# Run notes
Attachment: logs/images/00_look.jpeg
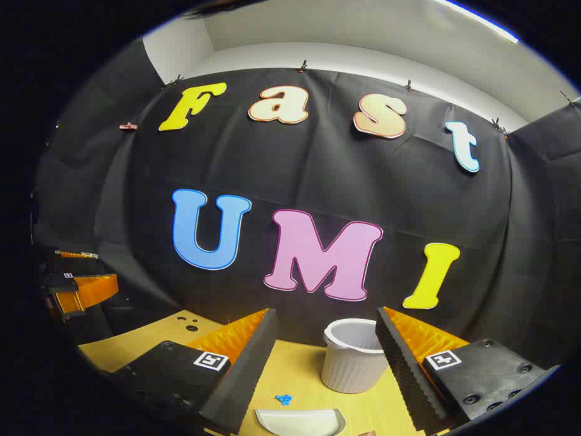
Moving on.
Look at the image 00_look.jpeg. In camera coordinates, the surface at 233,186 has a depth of 66.8 centimetres.
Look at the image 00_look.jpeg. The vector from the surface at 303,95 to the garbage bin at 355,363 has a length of 98.0 centimetres.
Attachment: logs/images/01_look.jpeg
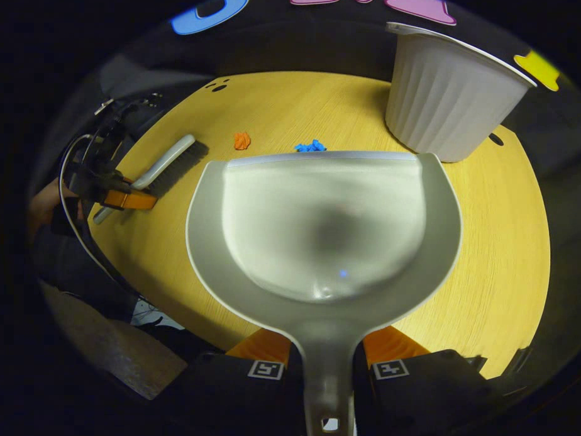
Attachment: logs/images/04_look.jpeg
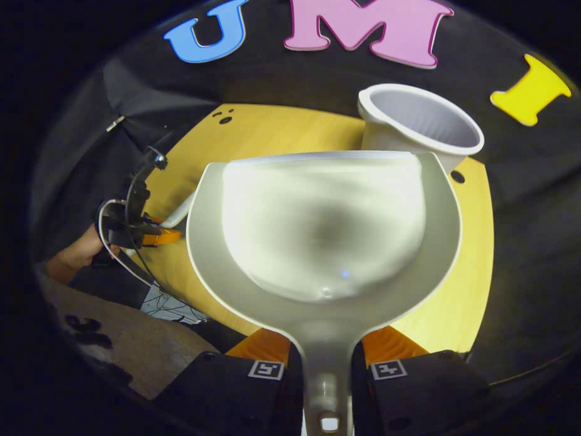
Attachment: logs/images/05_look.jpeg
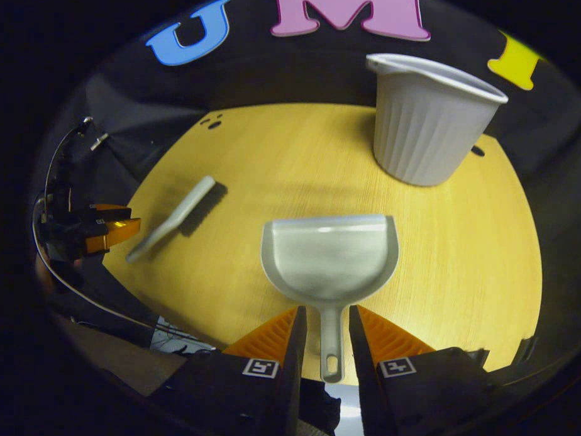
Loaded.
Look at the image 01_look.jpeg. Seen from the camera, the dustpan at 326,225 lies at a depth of 16.3 centimetres.
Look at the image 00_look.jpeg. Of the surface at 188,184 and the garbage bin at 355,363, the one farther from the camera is the surface at 188,184.
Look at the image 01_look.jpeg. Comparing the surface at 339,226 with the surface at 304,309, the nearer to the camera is the surface at 304,309.
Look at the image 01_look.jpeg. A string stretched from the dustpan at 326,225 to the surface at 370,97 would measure 43.3 centimetres.
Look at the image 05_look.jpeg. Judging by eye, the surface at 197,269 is 32.7 centimetres from the camera.
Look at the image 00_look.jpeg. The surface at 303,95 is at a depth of 64.4 centimetres.
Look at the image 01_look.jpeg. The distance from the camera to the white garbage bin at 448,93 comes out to 13.7 centimetres.
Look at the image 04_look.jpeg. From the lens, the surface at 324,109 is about 61.2 centimetres away.
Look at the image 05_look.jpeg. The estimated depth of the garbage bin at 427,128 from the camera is 19.6 centimetres.
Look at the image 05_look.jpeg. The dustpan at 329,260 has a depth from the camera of 28.3 centimetres.
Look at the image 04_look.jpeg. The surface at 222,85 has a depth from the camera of 63.1 centimetres.
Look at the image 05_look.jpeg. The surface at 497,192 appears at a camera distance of 26.1 centimetres.
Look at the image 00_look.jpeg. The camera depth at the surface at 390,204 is 58.3 centimetres.
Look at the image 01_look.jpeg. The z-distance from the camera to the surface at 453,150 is 22.2 centimetres.
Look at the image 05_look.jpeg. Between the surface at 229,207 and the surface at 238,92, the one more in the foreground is the surface at 229,207.
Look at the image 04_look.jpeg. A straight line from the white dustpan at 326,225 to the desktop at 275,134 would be 53.6 centimetres long.
